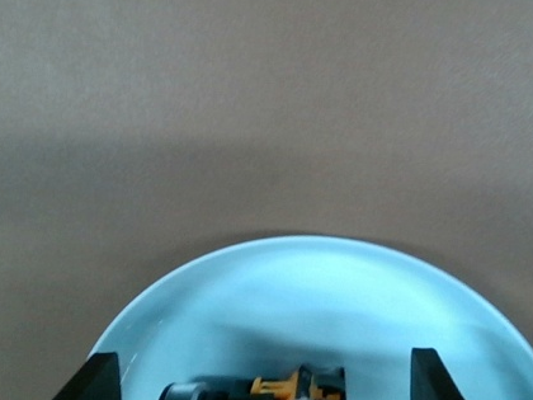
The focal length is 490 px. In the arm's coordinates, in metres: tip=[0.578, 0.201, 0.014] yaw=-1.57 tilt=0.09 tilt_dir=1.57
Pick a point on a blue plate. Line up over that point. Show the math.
Blue plate: at (263, 307)
Spot straight below the gripper: (277, 333)
Offset right in the picture: about -0.005 m
Offset up in the picture: about 0.010 m
Picture right, in the arm's axes = (cos(yaw), sin(yaw)) = (cos(-1.57), sin(-1.57)) = (0.001, -1.000)
Picture up, in the arm's axes = (-sin(yaw), cos(yaw)) = (1.000, 0.001)
Move = offset right * picture right + offset up * picture up = -0.005 * (0.001, -1.000) + 0.010 * (1.000, 0.001) = (0.010, 0.005) m
Target = tip + move = (0.578, 0.201) + (0.010, 0.005) = (0.588, 0.206) m
Length of the move = sqrt(0.010^2 + 0.005^2) = 0.011 m
Lined up to begin with (within 0.02 m)? 0.011 < 0.02, so yes
